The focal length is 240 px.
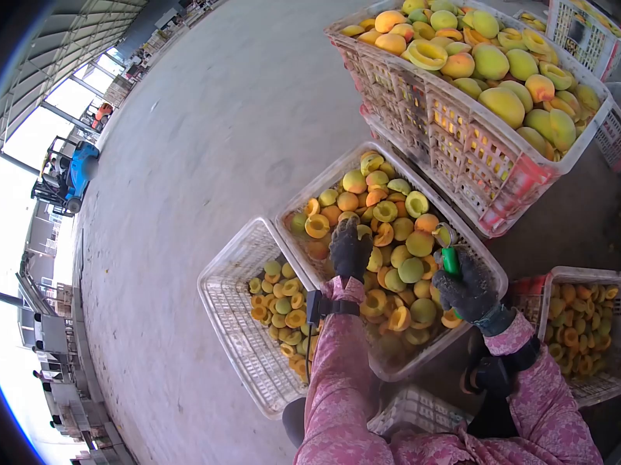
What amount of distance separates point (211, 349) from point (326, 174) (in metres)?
0.96

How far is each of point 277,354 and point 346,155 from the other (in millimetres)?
722

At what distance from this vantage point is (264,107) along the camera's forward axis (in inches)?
51.69

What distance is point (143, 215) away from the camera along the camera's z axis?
172.2 centimetres

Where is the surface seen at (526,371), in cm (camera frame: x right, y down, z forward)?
(27.5, 18.1, 17.1)

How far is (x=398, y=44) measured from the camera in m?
0.29

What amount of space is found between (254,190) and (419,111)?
89.4 centimetres

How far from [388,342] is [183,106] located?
2.61m

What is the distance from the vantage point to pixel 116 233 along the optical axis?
2090 mm

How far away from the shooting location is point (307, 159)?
102.8 centimetres

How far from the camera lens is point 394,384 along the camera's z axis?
2.145ft

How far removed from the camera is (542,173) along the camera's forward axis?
16.9cm

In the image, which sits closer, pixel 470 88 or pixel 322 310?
pixel 470 88

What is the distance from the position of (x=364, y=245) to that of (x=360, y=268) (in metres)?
0.06

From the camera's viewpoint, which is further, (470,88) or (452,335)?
(452,335)

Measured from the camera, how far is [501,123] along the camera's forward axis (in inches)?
7.38

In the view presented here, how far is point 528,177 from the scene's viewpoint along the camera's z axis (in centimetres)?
20.1

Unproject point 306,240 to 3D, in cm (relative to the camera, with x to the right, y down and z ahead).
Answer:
(-1.1, 2.3, 66.2)

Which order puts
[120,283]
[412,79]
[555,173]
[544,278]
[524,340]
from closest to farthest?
[555,173]
[524,340]
[412,79]
[544,278]
[120,283]

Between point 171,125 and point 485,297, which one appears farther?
point 171,125

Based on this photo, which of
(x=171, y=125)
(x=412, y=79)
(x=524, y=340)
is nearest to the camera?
(x=524, y=340)

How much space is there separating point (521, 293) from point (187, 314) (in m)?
1.47

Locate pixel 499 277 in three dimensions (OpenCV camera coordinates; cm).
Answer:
(40.7, 9.6, 39.1)
